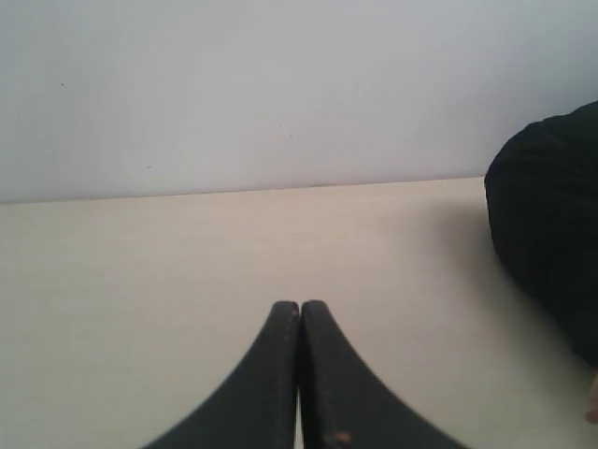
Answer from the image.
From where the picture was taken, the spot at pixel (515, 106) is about 691 millimetres away.
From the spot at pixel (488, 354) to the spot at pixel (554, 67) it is 464 millimetres.
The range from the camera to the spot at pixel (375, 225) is 607 millimetres.
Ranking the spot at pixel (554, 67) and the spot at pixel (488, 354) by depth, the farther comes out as the spot at pixel (554, 67).
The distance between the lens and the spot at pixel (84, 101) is 627 millimetres.
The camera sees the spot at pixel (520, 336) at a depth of 424 millimetres.
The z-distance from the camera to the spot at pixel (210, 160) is 689 millimetres.
